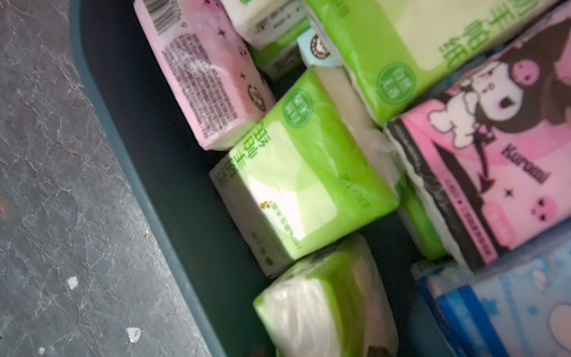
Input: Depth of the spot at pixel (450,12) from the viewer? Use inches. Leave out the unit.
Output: 4
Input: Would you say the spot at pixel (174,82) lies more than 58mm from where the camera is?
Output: Yes
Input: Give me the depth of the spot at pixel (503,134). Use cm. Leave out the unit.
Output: 9
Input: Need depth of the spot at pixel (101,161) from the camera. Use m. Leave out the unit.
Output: 0.20
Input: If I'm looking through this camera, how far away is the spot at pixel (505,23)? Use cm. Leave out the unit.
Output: 10
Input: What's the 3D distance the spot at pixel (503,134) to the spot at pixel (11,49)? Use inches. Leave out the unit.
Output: 11
